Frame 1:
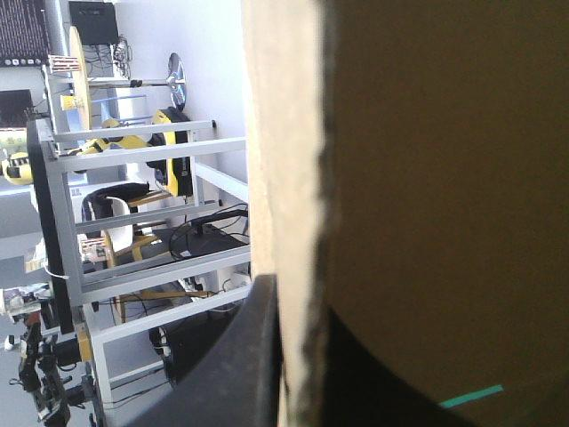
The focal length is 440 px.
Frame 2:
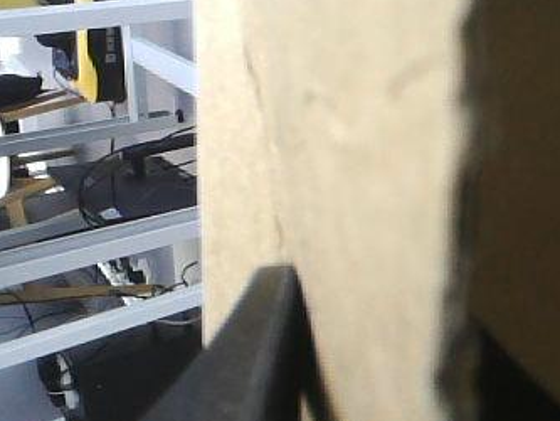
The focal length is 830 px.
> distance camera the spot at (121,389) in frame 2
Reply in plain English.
Its depth is about 2.80 m.
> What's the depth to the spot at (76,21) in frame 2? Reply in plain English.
The camera is 2.55 m from the spot at (76,21) in frame 2.
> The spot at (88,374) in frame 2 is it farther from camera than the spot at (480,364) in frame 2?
Yes
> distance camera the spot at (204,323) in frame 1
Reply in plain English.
It's about 2.70 m away.
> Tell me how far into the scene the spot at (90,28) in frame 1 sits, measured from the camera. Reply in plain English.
Around 5.43 m.
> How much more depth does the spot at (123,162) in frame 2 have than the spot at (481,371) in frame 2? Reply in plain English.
The spot at (123,162) in frame 2 sits 3.44 m further back.
